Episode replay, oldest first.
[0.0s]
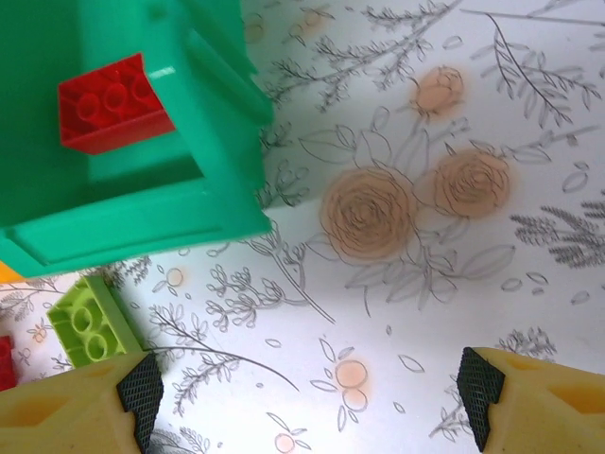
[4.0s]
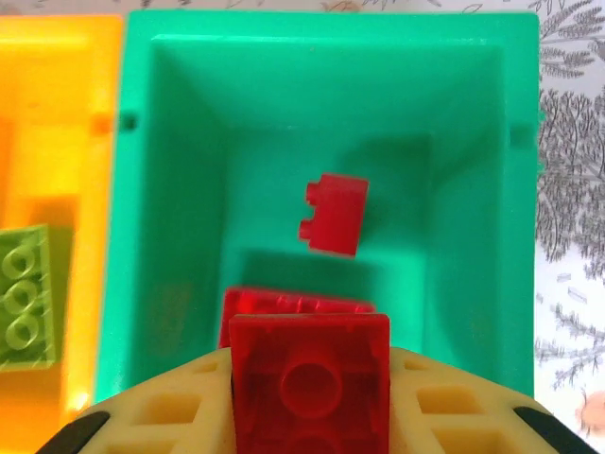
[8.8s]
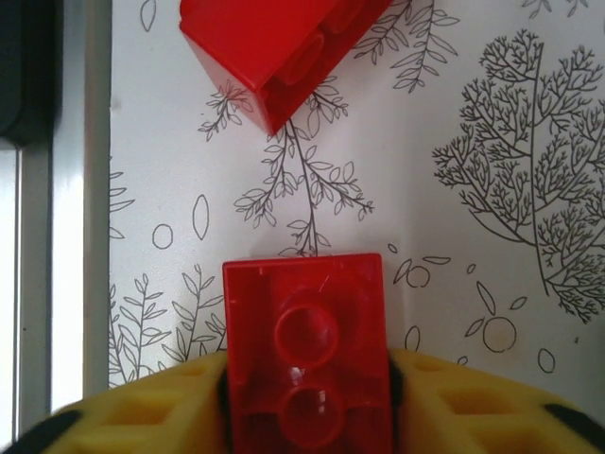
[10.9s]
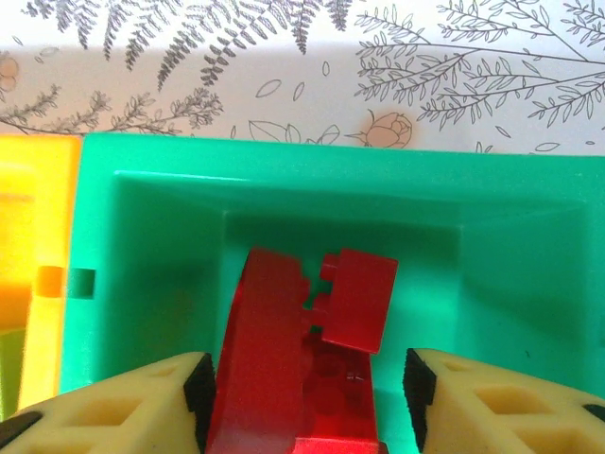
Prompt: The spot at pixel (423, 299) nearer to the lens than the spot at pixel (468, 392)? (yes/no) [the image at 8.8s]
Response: No

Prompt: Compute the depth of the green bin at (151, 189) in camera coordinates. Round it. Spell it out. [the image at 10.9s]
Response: Ten centimetres

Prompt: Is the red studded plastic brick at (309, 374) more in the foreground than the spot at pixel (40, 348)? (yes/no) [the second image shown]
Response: Yes

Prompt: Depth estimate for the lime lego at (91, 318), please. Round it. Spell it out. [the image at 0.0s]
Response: Eighteen centimetres

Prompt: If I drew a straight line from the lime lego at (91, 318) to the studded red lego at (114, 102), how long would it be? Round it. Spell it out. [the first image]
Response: Ten centimetres

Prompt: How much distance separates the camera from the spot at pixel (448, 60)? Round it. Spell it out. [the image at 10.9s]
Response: Fifteen centimetres

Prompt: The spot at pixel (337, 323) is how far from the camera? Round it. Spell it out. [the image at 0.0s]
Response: Fifteen centimetres

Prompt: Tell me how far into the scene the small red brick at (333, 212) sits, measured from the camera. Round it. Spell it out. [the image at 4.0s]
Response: Fifteen centimetres

